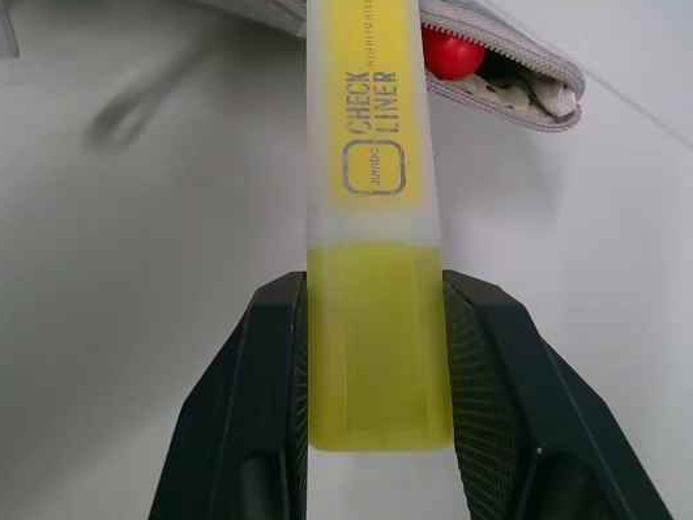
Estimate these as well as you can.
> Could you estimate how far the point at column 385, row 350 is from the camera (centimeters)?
8.8 centimeters
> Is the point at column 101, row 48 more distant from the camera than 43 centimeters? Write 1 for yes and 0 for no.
0
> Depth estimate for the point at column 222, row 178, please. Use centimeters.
18.7 centimeters
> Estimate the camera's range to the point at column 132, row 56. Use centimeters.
19.9 centimeters
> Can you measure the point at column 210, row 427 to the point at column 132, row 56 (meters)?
0.184 meters
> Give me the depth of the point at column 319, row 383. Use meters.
0.088 meters
